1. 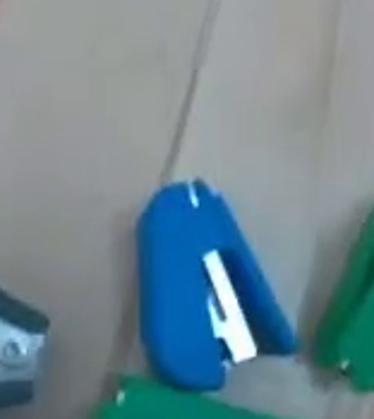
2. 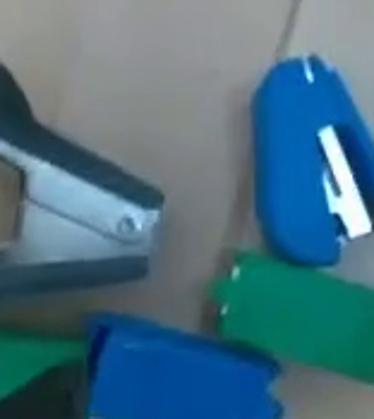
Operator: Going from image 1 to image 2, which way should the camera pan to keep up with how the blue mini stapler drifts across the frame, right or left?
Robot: Right.
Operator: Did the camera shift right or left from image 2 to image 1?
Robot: Right.
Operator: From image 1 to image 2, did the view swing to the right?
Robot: No.
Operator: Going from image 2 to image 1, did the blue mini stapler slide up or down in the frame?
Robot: Down.
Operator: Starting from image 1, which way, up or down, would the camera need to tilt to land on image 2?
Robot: Down.
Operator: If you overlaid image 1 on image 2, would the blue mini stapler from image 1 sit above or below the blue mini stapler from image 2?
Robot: Below.
